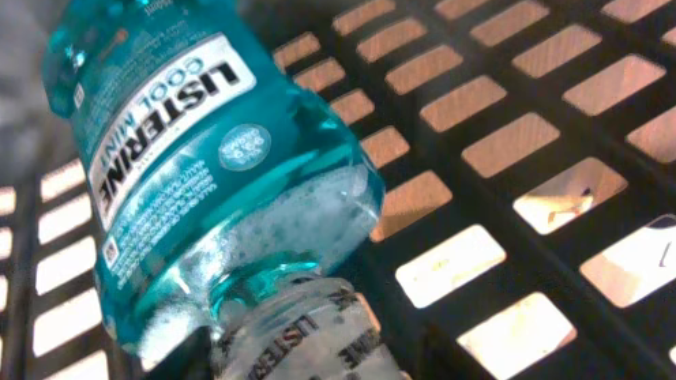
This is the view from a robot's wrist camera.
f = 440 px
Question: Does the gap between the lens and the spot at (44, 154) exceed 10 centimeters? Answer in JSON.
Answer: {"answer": true}

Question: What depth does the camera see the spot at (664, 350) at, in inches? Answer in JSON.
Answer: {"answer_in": 3.6}

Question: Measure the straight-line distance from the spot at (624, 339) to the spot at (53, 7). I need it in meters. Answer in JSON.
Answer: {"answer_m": 0.203}

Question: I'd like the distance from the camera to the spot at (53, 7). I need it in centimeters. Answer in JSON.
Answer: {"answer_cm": 15.8}

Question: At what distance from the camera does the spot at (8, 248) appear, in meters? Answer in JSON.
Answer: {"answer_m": 0.158}

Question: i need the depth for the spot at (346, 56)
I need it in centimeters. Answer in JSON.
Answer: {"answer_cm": 16.8}

